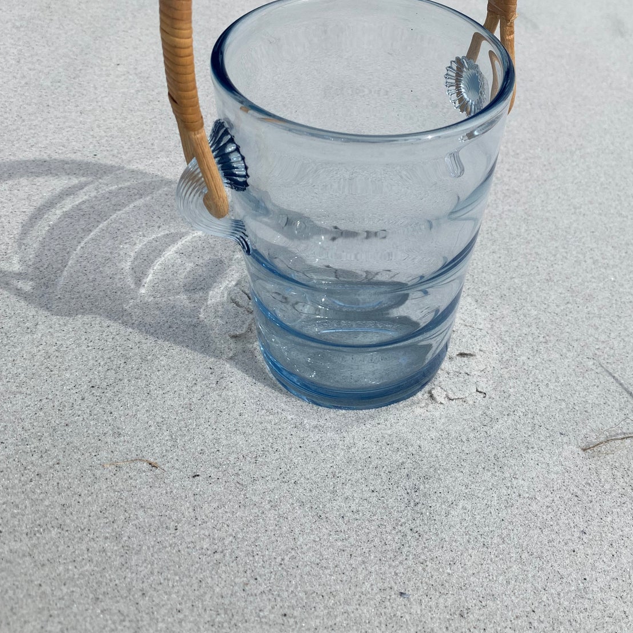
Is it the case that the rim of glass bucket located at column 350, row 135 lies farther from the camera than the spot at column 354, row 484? no
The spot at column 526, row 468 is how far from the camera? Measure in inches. 23.2 inches.
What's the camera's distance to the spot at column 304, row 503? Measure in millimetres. Maybe 560 millimetres.
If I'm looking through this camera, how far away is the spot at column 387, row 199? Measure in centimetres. I'd estimate 53.6 centimetres.
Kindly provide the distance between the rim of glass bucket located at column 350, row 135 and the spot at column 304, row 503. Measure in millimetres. Straight line: 173 millimetres.
